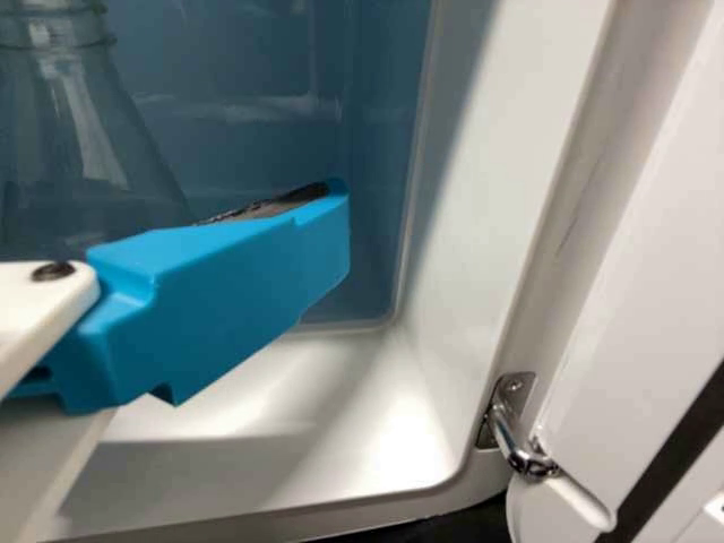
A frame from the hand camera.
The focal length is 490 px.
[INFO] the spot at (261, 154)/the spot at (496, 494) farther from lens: the spot at (261, 154)
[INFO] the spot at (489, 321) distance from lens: 131 mm
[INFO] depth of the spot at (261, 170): 300 mm
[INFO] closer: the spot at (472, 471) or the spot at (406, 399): the spot at (472, 471)
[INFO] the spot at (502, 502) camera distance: 178 mm
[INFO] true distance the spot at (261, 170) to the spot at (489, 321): 207 mm
